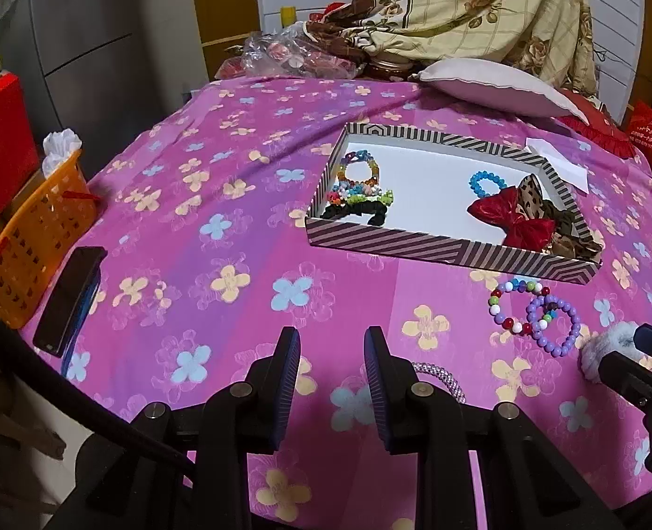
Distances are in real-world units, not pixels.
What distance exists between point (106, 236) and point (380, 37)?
927mm

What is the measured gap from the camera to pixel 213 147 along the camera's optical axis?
466 millimetres

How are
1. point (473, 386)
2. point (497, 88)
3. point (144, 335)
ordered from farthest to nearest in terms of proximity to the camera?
point (497, 88) > point (144, 335) > point (473, 386)

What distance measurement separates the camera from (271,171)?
0.387 meters

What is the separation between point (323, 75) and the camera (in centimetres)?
77.5

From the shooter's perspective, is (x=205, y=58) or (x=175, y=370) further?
(x=205, y=58)

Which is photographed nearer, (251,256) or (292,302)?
(292,302)

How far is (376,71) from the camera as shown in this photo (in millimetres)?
794

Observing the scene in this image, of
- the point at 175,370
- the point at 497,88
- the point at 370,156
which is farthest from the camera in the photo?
the point at 497,88

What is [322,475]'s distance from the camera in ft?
0.526

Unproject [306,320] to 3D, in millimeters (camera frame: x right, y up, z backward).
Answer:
(-17, -47, -241)

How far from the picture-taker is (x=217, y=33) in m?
0.974

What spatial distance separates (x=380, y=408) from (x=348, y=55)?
0.988m

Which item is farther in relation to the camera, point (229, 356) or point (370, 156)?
point (370, 156)

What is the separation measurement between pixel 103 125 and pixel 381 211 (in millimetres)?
1253

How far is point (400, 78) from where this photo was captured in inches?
30.66

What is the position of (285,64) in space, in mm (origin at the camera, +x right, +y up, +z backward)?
(-136, 646, -765)

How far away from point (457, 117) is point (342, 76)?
17.32 inches

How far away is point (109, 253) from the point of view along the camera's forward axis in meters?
0.307

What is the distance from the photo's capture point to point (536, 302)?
0.732 ft

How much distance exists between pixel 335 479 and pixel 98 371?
243mm

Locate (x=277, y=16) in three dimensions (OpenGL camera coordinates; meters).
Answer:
(-0.217, 1.067, -0.883)

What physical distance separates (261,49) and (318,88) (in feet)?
0.935
